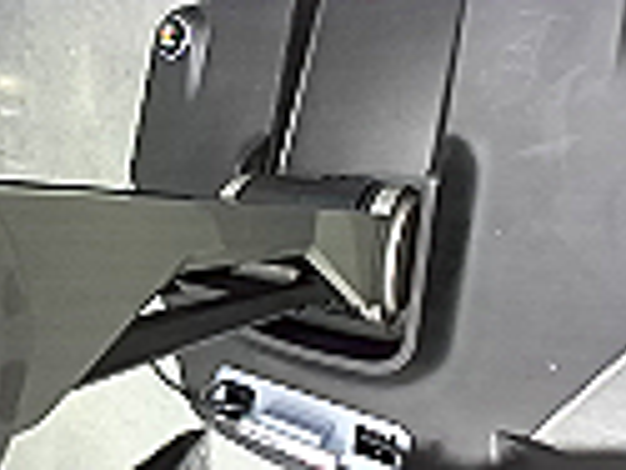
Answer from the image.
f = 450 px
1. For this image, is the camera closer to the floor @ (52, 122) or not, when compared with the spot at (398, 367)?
No.
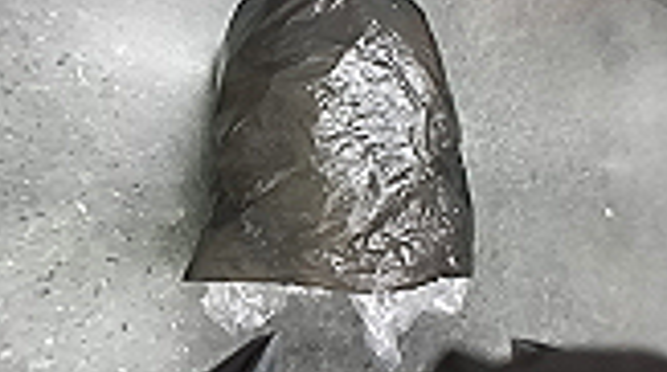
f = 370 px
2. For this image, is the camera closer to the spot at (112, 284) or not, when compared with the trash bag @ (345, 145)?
No.
